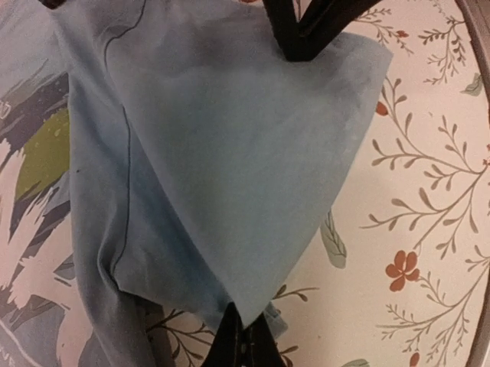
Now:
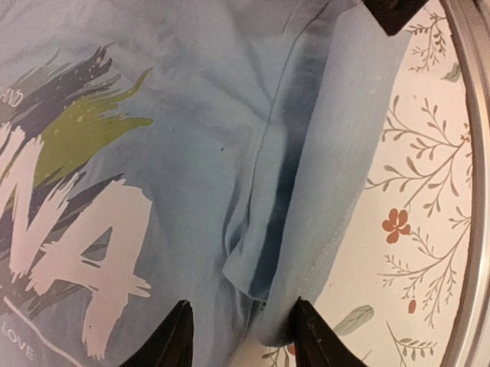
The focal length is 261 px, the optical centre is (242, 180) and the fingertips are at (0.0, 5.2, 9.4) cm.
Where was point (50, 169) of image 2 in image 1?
[30, 183]
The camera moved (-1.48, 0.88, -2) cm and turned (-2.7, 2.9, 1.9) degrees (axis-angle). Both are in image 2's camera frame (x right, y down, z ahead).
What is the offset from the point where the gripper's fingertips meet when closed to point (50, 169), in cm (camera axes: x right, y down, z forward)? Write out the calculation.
In image 1: (30, 183)
Lens distortion: too large to triangulate
Depth ≈ 14.8 cm
Right of the camera ≈ -13.3 cm
Down from the camera ≈ -0.7 cm
From the fingertips = (right, down, depth) − fingertips = (-13.3, -0.7, 14.8) − (0.0, 5.2, 9.4) = (-13.3, -5.9, 5.4) cm
Would the fingertips close on that exact spot? no
